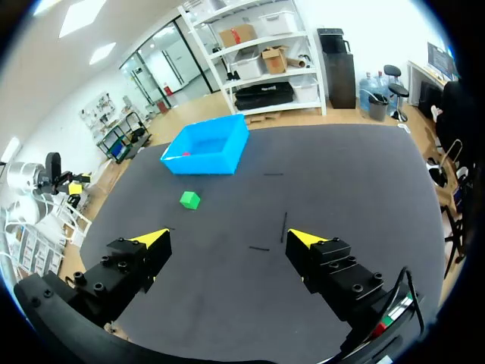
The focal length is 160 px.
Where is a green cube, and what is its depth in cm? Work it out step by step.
Pixel: (189, 200)
Edges: (181, 194), (198, 205)
Size in pixels = √((198 − 181)² + (205 − 194)²) = 20 px
Physical size ≈ 4.7 cm
Distance from the camera = focal length × physical size / size in pixels = 160 × 4.7 / 20 = 37.6 cm
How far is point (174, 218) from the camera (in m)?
0.37
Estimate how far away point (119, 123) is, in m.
3.29
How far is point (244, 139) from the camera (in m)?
0.43
